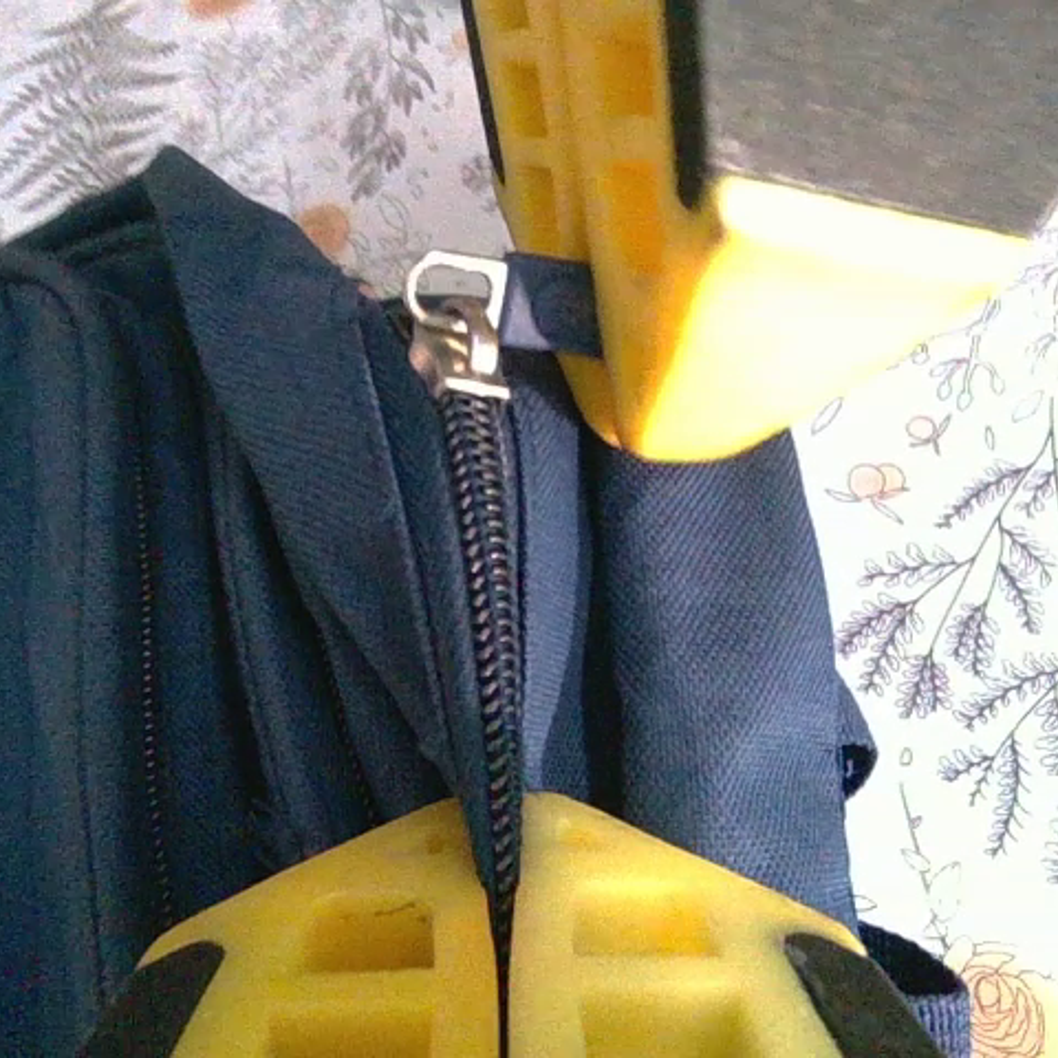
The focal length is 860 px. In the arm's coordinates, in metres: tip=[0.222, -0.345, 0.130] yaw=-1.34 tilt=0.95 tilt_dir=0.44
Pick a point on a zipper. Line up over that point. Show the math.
Zipper: pixel (452, 340)
Spot straight below the gripper: (504, 844)
Gap right in the image ≈ 0.004 m
Gap up in the image ≈ 0.046 m
Image right, in the arm's axes = (cos(yaw), sin(yaw)) = (cos(-1.34), sin(-1.34)) = (0.229, -0.973)
Image up, in the arm's axes = (-sin(yaw), cos(yaw)) = (0.973, 0.229)
Move = gap right × image right + gap up × image up = 0.004 × (0.229, -0.973) + 0.046 × (0.973, 0.229) = (0.046, 0.007) m
New position = tip + move = (0.222, -0.345) + (0.046, 0.007) = (0.268, -0.338) m
Distance to move = √(0.046² + 0.007²) = 0.047 m
Lined up before moving (within 0.02 m)? 0.047 ≥ 0.02, so no
